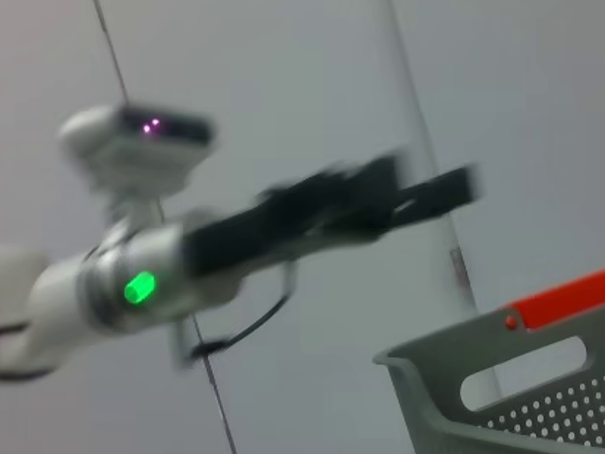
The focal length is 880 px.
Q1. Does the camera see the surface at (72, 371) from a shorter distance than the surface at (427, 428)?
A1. no

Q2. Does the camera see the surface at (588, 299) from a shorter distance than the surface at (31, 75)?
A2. yes

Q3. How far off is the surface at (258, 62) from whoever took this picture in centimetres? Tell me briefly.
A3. Roughly 99.6cm from the viewpoint.

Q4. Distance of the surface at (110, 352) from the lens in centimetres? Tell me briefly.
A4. 94.4cm, roughly.

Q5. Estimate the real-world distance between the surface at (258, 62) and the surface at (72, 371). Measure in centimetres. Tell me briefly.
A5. It comes to 38.9cm.

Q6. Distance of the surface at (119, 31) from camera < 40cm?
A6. no

